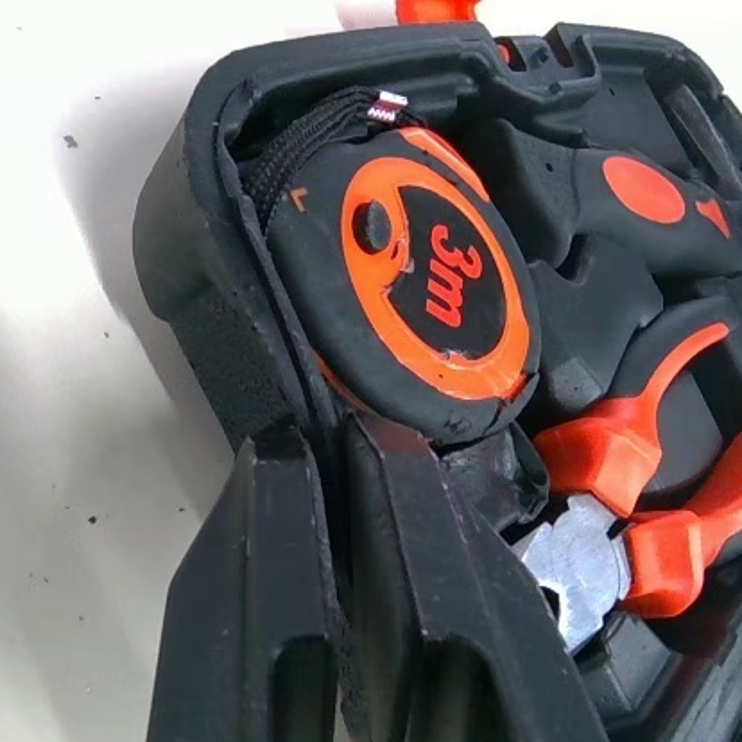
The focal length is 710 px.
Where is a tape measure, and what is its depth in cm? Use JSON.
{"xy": [400, 264], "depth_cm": 11.1}
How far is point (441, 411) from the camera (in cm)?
10.9
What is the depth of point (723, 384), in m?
0.165
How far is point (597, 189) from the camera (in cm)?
15.6
